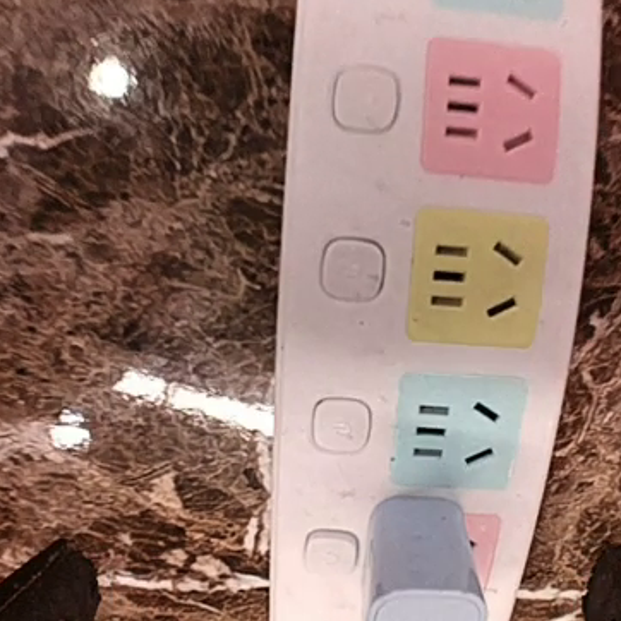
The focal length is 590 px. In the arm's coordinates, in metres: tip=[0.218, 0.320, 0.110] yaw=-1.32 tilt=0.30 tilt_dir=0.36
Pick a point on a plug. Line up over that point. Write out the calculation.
Plug: pixel (428, 609)
Where the gripper would land: (351, 448)
Error right in the image ≈ 0.018 m
Error up in the image ≈ -0.023 m
Image right, in the arm's axes = (cos(yaw), sin(yaw)) = (cos(-1.32), sin(-1.32)) = (0.248, -0.969)
Image up, in the arm's axes = (-sin(yaw), cos(yaw)) = (0.969, 0.248)
Move = error right * image right + error up * image up = 0.018 * (0.248, -0.969) + (-0.023) * (0.969, 0.248) = (-0.018, -0.023) m
Goal = tip + move = (0.218, 0.320) + (-0.018, -0.023) = (0.200, 0.297) m
Length of the move = sqrt((-0.018)^2 + (-0.023)^2) = 0.029 m
Lined up to begin with (within 0.02 m)? 0.029 >= 0.02, so no
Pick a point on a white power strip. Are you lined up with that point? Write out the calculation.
White power strip: pixel (446, 78)
Where the gripper would land: (351, 448)
Error right in the image ≈ 0.023 m
Error up in the image ≈ 0.095 m
Image right, in the arm's axes = (cos(yaw), sin(yaw)) = (cos(-1.32), sin(-1.32)) = (0.248, -0.969)
Image up, in the arm's axes = (-sin(yaw), cos(yaw)) = (0.969, 0.248)
Move = error right * image right + error up * image up = 0.023 * (0.248, -0.969) + 0.095 * (0.969, 0.248) = (0.098, 0.001) m
Goal = tip + move = (0.218, 0.320) + (0.098, 0.001) = (0.316, 0.321) m
Length of the move = sqrt(0.098^2 + 0.001^2) = 0.098 m
Lined up (within 0.02 m)? 0.098 >= 0.02, so no
